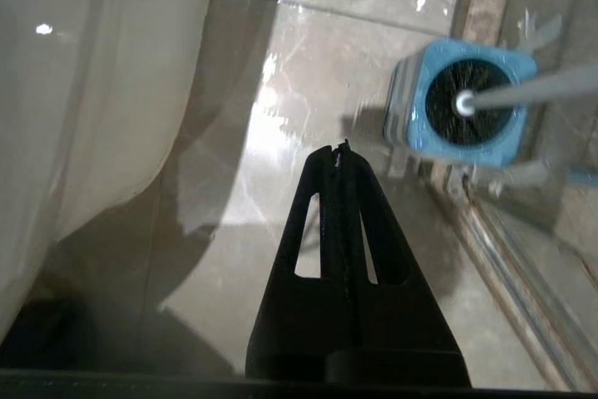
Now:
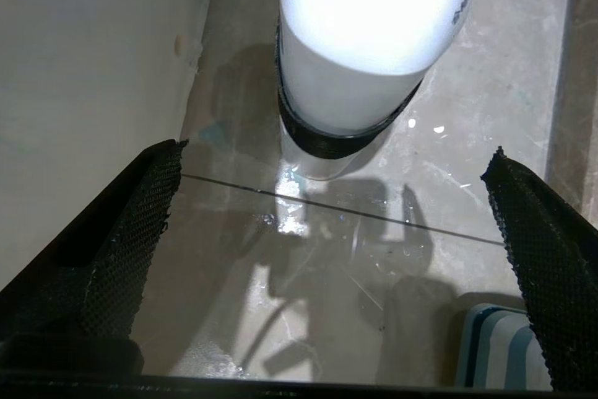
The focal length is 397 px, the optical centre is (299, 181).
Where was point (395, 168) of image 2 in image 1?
out of view
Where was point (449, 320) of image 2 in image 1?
[390, 75]
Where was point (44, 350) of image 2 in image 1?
on the gripper
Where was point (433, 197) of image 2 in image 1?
[382, 0]
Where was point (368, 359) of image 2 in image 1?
[338, 105]
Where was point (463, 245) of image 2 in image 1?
[401, 32]
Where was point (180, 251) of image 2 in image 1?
[221, 39]
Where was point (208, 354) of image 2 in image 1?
[242, 102]
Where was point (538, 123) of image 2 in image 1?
out of view
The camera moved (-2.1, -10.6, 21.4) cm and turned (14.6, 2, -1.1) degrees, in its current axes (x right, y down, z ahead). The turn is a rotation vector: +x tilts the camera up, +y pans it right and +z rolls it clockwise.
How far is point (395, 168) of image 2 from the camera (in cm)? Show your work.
Match in image 1: out of view, so can't triangulate
Depth ≈ 32.6 cm
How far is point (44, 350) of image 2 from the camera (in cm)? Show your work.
Match in image 1: it moves with the camera, so can't triangulate
Depth ≈ 5.9 cm
